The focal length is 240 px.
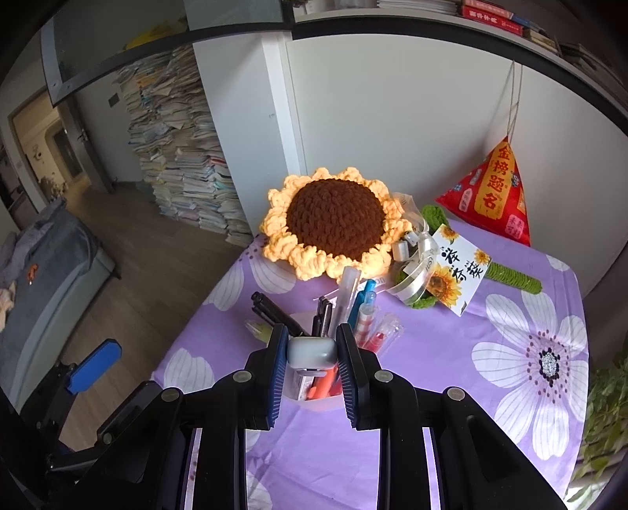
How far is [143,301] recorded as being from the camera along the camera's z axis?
39.03 inches

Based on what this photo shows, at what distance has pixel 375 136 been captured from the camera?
500 millimetres

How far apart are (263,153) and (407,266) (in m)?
0.522

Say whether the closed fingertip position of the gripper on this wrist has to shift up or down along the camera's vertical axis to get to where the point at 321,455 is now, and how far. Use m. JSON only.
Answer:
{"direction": "down", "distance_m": 0.143}

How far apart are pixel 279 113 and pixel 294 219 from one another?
0.377m

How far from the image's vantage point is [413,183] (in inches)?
21.41

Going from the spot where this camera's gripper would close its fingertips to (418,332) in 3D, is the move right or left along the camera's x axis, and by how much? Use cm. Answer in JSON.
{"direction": "right", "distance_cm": 12.0}

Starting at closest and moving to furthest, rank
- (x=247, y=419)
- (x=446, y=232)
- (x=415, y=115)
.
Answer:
(x=247, y=419) → (x=446, y=232) → (x=415, y=115)

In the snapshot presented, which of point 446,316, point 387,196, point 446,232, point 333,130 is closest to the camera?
point 446,316

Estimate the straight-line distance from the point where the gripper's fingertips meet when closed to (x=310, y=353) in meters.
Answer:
0.022

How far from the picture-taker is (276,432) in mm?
200

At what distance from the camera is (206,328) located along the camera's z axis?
0.286m

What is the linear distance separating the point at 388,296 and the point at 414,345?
6.9cm

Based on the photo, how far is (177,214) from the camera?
132.0 cm

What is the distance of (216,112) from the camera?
54.8 cm

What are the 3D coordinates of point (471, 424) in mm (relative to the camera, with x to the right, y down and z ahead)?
(50, 49, 51)

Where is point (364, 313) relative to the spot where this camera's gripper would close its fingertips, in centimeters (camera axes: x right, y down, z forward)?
(2.9, -1.0, 0.6)

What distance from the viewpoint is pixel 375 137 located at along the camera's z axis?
501mm

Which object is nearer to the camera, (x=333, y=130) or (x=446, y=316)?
(x=446, y=316)

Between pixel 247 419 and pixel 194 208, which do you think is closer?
pixel 247 419

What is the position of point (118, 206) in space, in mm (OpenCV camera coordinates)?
(-1905, -614, 1769)

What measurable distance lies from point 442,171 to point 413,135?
0.109 metres

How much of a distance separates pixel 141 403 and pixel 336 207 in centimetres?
26.9

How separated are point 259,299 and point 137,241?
1644mm

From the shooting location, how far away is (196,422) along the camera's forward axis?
6.2 centimetres

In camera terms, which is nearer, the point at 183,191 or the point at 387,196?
the point at 387,196

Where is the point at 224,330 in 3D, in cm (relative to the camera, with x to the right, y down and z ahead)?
(-10.9, 7.8, 28.2)
